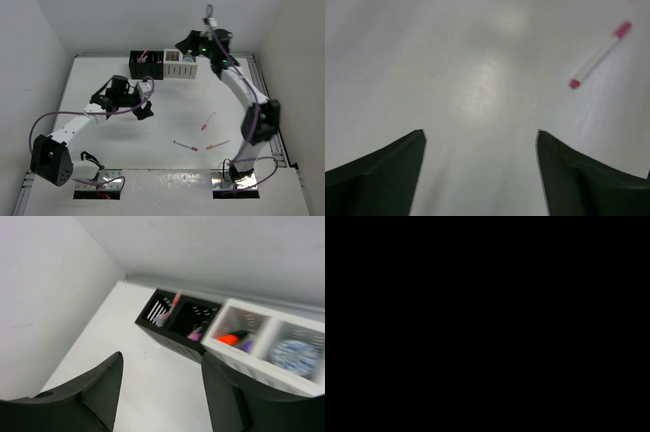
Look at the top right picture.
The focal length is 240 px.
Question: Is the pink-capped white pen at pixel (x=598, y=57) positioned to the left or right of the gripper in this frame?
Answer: right

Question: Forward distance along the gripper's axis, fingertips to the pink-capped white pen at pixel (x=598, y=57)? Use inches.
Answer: 7.3 inches

